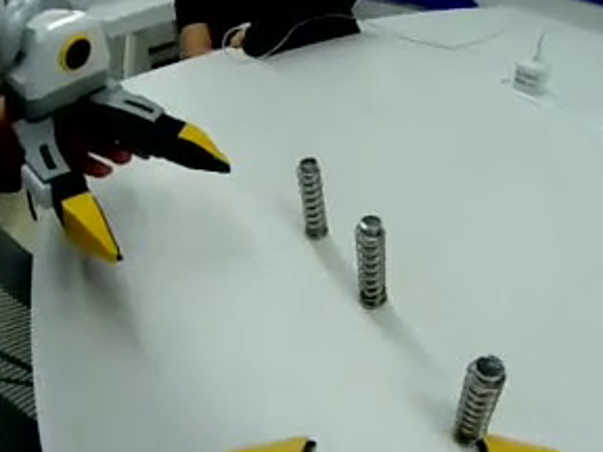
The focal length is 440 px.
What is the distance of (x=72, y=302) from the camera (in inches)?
11.42

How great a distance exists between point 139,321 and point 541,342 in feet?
0.794

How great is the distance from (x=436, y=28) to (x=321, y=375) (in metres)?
0.796

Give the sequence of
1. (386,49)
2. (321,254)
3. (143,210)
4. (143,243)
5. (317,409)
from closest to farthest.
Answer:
(317,409), (321,254), (143,243), (143,210), (386,49)

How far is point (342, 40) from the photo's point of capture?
75.5 cm

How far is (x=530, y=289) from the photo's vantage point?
24.2 cm

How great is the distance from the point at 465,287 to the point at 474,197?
10.1 cm

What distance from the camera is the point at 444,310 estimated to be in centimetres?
24.1

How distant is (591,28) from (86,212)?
7.976 feet

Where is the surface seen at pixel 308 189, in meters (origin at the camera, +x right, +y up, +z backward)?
(0.005, 0.024, -0.289)

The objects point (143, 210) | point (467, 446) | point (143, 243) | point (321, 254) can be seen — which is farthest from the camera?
point (143, 210)

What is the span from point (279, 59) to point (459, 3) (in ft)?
8.079

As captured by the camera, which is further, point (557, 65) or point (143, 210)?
point (557, 65)

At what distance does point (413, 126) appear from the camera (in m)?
0.437

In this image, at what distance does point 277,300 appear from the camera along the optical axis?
26.7 cm

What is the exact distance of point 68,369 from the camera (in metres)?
0.242

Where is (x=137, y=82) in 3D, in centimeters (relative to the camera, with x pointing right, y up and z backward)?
(-29.6, 24.5, -71.1)

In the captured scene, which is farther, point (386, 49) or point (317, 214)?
point (386, 49)

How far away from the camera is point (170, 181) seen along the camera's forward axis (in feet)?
1.336

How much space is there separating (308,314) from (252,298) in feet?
0.130

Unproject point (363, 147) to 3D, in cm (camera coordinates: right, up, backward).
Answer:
(5.7, 7.4, -41.0)

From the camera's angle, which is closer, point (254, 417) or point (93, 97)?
point (254, 417)

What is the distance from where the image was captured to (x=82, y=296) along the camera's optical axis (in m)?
0.294
